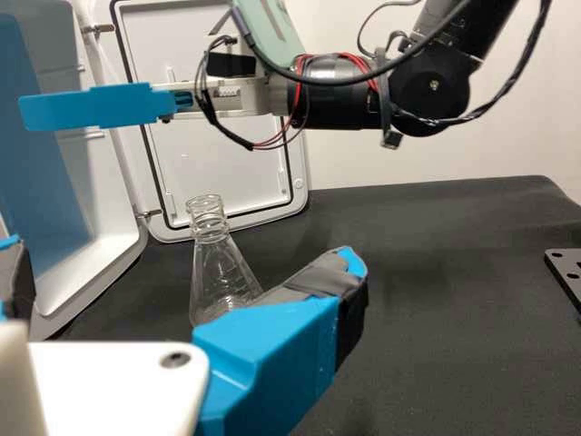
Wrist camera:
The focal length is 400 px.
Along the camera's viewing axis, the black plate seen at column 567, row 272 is 15.9 inches out.
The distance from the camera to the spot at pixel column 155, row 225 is 24.4 inches.
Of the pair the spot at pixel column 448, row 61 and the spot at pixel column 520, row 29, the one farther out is the spot at pixel column 520, row 29.
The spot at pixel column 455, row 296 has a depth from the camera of 16.1 inches.
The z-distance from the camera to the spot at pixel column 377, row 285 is 17.5 inches.
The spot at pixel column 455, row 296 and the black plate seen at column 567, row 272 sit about 4.3 inches from each other.
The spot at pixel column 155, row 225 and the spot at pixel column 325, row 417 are 16.5 inches apart.
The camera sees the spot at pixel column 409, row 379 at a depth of 12.5 inches.
